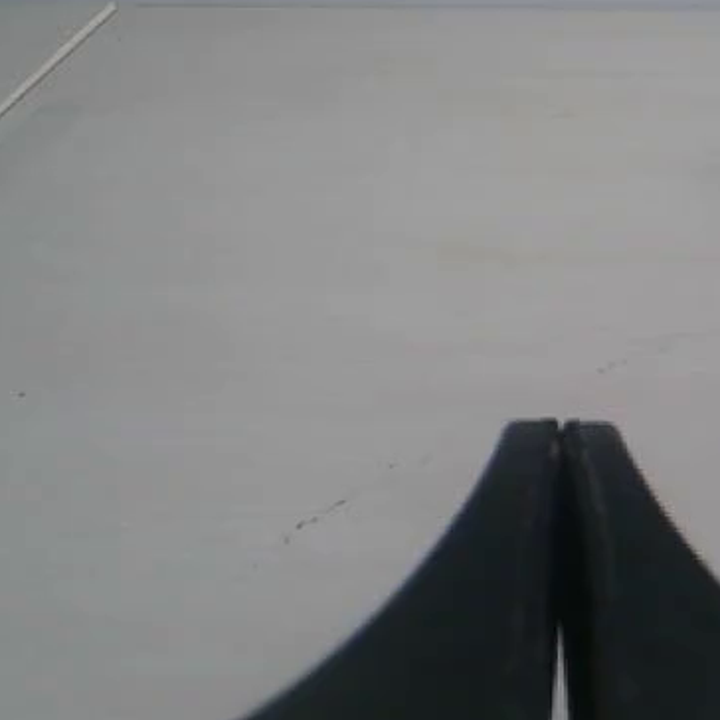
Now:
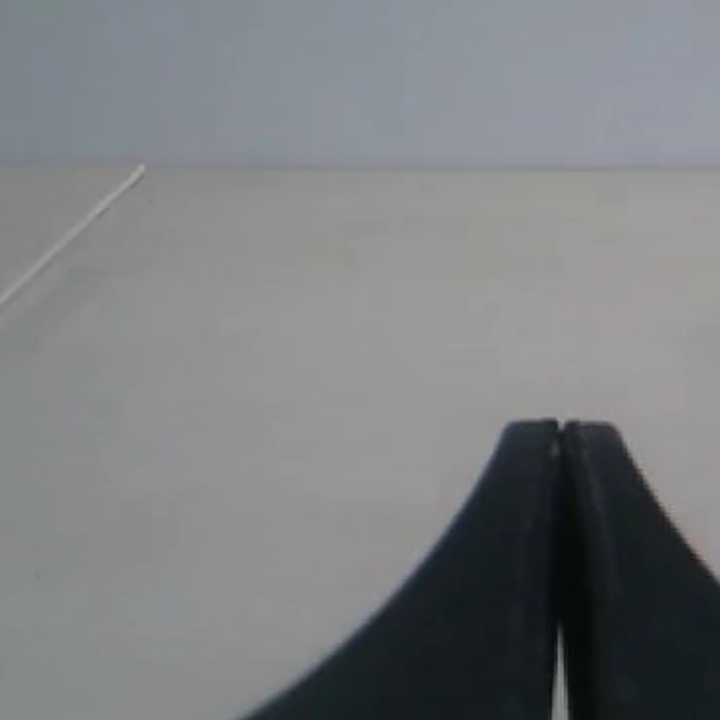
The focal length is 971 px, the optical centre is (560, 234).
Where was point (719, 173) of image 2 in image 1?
[716, 8]
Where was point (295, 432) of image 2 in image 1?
[289, 266]
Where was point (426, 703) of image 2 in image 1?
on the gripper
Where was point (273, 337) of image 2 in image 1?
[261, 174]
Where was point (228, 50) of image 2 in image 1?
out of view
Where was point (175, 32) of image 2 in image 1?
out of view
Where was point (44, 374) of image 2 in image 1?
[27, 211]
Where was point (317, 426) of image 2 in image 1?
[311, 260]
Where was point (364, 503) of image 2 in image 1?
[363, 332]
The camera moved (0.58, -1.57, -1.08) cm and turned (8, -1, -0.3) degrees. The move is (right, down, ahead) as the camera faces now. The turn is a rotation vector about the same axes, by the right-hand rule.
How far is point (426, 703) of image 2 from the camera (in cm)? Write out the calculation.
Same point in image 1: it moves with the camera, so can't triangulate
Estimated depth ≈ 6.2 cm
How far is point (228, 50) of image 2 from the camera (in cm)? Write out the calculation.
Same point in image 1: out of view, so can't triangulate
Estimated depth ≈ 66.9 cm
